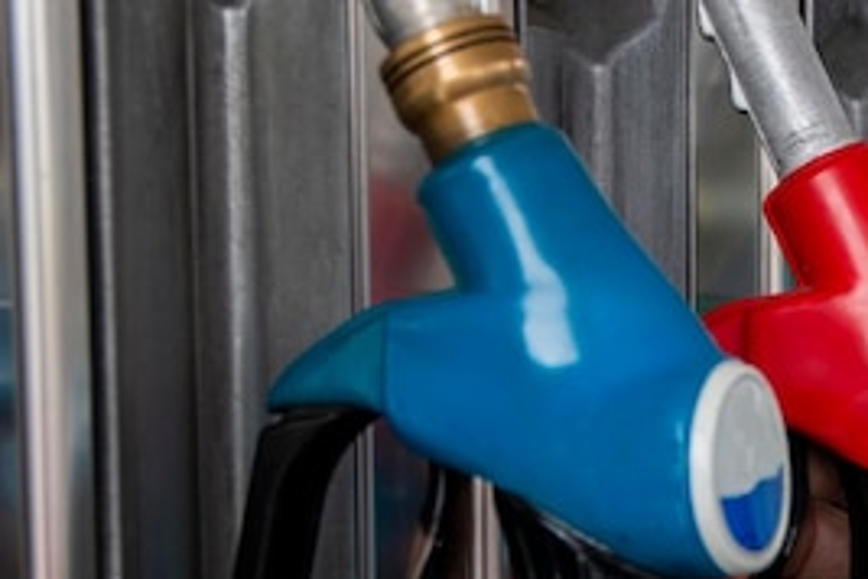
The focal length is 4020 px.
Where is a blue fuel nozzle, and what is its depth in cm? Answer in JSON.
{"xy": [564, 372], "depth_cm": 109.6}
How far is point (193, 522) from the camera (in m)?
1.291
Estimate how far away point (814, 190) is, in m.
1.219
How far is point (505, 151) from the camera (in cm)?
110.1
